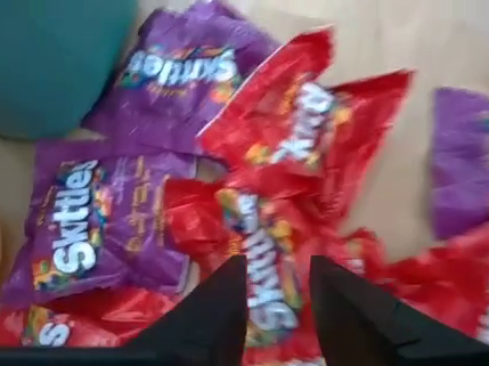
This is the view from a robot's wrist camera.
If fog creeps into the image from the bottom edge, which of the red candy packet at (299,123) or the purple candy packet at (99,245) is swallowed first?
the purple candy packet
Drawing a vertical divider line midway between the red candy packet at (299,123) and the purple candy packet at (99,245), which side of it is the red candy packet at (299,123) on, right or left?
right
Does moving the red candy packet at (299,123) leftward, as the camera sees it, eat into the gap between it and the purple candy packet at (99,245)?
yes
